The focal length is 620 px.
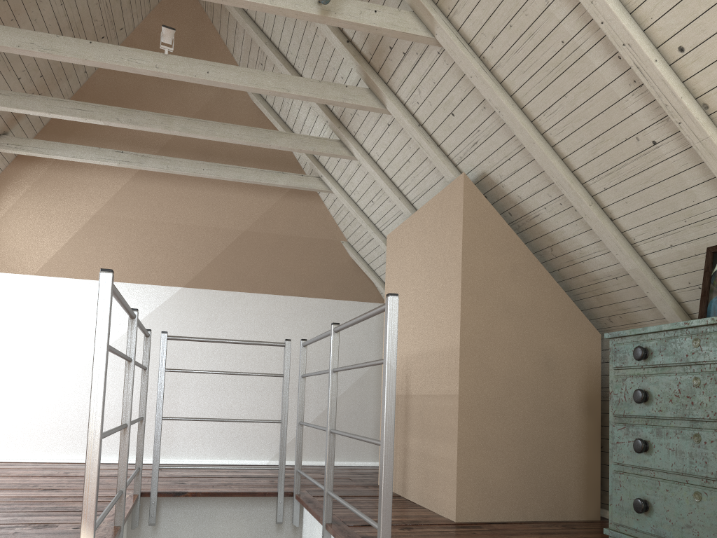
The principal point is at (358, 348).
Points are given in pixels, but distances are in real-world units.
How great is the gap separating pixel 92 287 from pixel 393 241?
7.33 feet

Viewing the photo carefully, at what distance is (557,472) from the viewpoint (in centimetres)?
277

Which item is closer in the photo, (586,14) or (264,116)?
(586,14)

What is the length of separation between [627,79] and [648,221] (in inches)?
21.8

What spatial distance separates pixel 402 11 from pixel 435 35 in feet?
0.49

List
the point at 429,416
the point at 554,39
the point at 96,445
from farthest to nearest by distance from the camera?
the point at 429,416
the point at 554,39
the point at 96,445

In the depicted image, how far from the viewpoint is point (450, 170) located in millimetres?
2887

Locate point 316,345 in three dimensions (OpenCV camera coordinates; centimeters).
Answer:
(-33, -3, 480)

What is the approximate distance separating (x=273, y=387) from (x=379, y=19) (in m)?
2.94

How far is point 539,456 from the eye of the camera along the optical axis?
276 centimetres

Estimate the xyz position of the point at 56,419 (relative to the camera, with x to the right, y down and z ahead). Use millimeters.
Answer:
(-2104, 493, 4287)

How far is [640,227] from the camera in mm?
2300

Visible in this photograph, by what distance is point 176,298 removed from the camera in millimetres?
4553

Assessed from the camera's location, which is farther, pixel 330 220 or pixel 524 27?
pixel 330 220

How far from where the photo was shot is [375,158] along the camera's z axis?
341 cm

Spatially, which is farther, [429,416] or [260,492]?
[260,492]

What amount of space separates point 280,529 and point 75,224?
2470 millimetres

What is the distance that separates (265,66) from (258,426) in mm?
2474

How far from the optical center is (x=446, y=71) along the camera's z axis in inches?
97.3

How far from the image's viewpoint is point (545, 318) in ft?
9.24

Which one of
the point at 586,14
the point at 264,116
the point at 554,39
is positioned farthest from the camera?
the point at 264,116

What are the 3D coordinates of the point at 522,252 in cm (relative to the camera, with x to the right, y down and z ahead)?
(75, -44, 281)

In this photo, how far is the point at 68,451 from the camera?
169 inches
